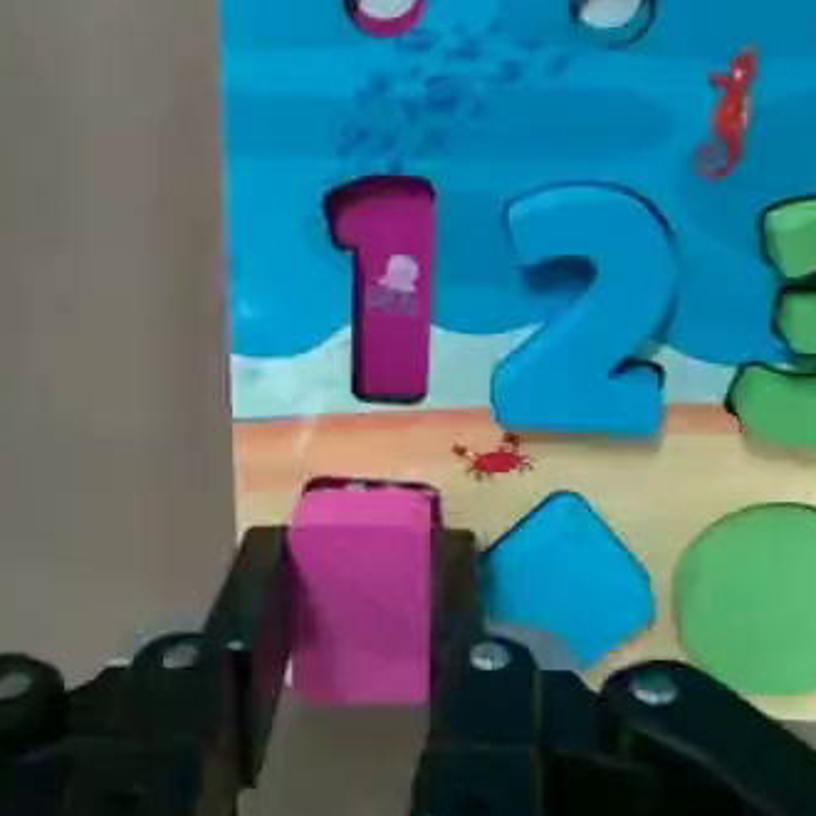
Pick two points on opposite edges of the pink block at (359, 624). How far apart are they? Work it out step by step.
Physical span ≈ 3.4 cm
Edge pixels: (357, 704), (363, 484)
Span in the image = √((363 - 357)² + (704 - 484)²) = 220 px
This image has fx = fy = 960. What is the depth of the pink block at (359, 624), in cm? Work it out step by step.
Depth = focal length × physical span / span in the image = 960 × 3.4 / 220 = 14.8 cm
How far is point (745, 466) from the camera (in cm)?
15.1
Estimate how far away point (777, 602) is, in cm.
15.4
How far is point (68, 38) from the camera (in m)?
0.148
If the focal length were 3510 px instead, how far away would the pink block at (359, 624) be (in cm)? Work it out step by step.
Depth = focal length × physical span / span in the image = 3510 × 3.4 / 220 = 54.2 cm
